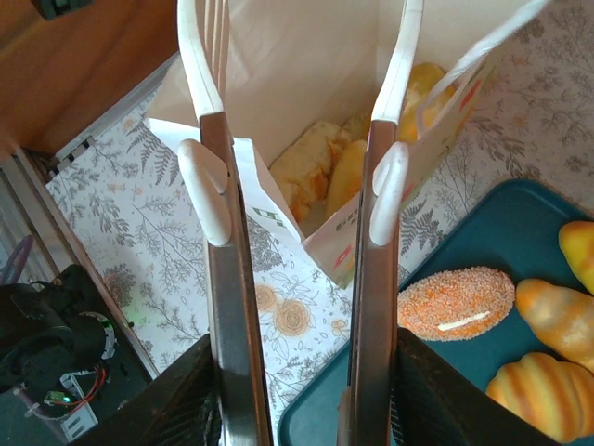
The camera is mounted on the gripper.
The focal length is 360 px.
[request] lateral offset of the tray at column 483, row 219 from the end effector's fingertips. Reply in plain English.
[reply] With respect to the gripper tips, the lateral displacement of the tray at column 483, row 219 is 192 mm to the right.
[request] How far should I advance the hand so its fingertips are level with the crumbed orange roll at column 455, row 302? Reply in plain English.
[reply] Along where the gripper points, the separation between its tips and the crumbed orange roll at column 455, row 302 is 183 mm.
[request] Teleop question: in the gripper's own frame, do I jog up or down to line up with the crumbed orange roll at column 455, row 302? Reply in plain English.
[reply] For pointing at the crumbed orange roll at column 455, row 302, the required vertical shift in the gripper's own frame is down.
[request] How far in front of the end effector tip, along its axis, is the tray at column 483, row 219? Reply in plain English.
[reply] Looking down the gripper's axis, the fingertips are behind the tray at column 483, row 219 by 271 mm.
